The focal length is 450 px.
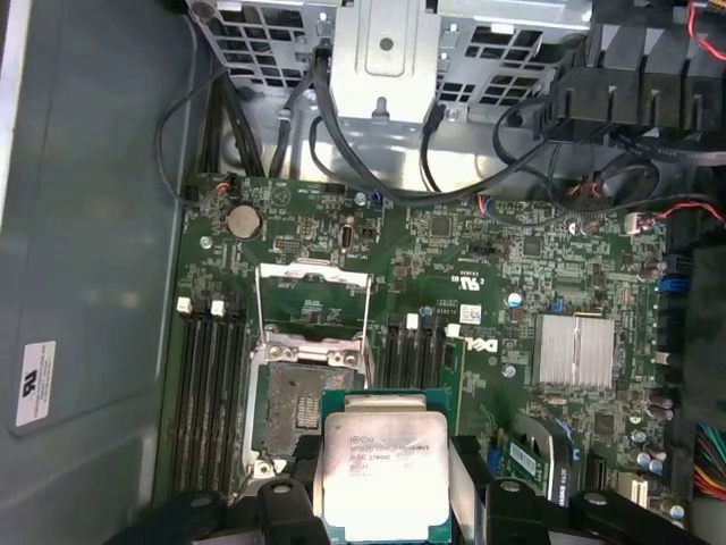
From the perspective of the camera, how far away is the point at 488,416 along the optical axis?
0.275 meters

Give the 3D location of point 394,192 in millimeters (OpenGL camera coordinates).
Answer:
(21, 53, -283)

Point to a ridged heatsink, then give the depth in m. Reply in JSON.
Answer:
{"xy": [575, 349], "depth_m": 0.268}

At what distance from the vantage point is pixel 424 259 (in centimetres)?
28.2

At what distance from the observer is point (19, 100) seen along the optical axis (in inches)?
5.60

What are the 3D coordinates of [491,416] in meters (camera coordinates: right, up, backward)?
(0.081, -0.085, -0.275)

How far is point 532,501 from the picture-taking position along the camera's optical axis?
4.00 inches

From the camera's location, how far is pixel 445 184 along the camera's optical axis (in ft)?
0.976

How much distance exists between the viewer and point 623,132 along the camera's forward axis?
21.8 cm

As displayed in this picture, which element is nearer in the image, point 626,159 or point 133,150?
point 133,150

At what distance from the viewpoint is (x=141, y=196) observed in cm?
23.5

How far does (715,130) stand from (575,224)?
0.086 metres

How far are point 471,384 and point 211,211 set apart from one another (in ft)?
0.639

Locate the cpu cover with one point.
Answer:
(314, 271)

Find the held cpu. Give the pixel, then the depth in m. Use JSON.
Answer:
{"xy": [385, 455], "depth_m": 0.155}

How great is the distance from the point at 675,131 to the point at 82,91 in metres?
0.261

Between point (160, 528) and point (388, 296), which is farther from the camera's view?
point (388, 296)

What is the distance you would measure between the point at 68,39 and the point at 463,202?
21.3 cm

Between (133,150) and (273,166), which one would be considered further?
(273,166)

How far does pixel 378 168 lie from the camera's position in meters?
0.299
